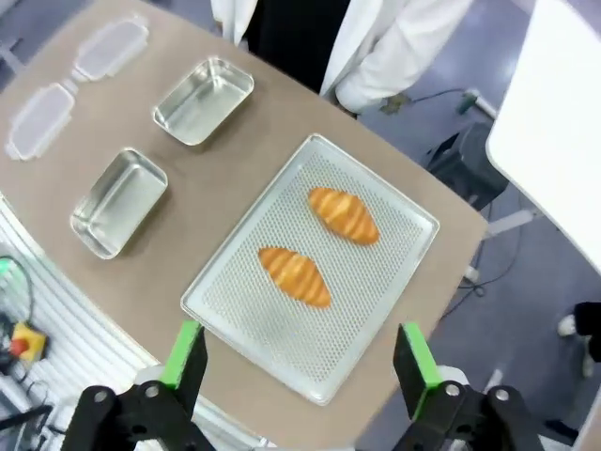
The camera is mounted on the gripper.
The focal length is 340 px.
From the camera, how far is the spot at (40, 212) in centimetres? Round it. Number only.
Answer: 56
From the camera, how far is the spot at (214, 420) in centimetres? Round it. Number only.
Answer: 64
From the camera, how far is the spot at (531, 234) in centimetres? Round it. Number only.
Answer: 162
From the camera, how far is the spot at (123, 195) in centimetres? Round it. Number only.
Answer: 58
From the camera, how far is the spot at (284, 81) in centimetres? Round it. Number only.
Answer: 67
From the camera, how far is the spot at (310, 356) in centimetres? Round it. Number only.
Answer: 56
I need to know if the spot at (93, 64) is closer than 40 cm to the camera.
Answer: Nope
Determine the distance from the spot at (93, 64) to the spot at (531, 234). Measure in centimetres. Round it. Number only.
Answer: 210
